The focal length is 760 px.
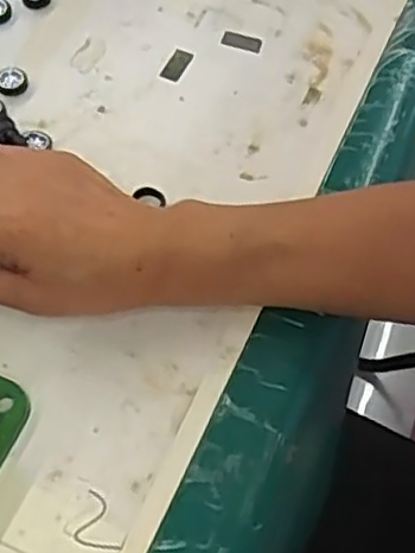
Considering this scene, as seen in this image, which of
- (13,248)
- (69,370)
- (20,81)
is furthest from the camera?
(20,81)

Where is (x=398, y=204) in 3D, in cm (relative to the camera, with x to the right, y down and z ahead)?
(9.6, -3.6, 37.4)

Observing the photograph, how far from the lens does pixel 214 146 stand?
47.2cm

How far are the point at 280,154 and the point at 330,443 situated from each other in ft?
0.801

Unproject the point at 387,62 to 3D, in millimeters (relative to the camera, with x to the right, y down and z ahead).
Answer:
(126, -149, 511)

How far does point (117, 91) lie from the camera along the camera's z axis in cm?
49.3

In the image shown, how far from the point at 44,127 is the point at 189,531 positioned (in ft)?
0.834

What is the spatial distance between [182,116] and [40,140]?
0.295 ft

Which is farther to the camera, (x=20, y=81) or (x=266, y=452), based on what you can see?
(x=20, y=81)

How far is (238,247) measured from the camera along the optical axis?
1.258 ft

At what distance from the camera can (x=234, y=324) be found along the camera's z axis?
41.6cm

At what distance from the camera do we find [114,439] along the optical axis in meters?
0.388

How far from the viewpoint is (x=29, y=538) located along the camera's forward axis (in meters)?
0.368

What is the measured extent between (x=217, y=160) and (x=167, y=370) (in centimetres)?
13.7

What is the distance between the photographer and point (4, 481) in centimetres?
37.9

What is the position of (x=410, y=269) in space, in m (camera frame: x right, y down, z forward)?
(0.102, -0.003, 0.376)

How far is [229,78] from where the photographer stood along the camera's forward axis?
504 mm

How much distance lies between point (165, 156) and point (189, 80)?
0.068m

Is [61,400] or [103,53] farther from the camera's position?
[103,53]

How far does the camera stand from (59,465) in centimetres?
38.1

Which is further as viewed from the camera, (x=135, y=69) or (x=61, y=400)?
(x=135, y=69)

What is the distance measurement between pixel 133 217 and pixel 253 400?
4.38 inches

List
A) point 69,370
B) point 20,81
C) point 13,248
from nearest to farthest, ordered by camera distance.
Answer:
point 13,248 → point 69,370 → point 20,81
